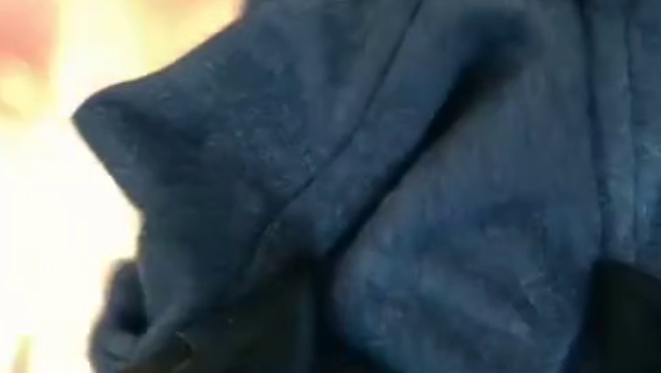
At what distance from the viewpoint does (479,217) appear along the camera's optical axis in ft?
0.334

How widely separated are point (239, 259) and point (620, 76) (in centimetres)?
8.0

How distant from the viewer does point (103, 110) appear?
10.7 cm

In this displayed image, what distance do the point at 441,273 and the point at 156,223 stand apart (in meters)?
0.051

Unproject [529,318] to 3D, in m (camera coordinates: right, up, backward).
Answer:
(0.036, -0.024, -0.100)

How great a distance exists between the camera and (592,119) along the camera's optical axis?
0.106 metres

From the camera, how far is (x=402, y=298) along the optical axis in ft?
0.324

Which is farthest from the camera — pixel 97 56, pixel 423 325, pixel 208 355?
pixel 97 56

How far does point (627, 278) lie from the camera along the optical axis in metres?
0.090

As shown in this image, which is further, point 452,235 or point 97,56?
point 97,56

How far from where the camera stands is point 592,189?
105mm

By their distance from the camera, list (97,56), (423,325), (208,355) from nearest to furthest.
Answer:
(208,355) → (423,325) → (97,56)

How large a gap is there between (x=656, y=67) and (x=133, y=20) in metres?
0.145

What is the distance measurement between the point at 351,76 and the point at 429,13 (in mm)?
18

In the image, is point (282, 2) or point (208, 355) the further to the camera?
point (282, 2)

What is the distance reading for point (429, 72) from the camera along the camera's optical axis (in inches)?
4.16

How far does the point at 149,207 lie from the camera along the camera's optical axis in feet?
0.352

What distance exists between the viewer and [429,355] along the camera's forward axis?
0.098 m

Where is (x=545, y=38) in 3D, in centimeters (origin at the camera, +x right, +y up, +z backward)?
(4.1, 2.8, -10.6)

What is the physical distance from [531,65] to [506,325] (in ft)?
0.157

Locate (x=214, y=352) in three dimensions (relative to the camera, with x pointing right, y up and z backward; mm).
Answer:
(-14, -20, -72)

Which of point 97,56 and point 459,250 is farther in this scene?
point 97,56

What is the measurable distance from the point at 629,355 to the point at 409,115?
0.180 feet
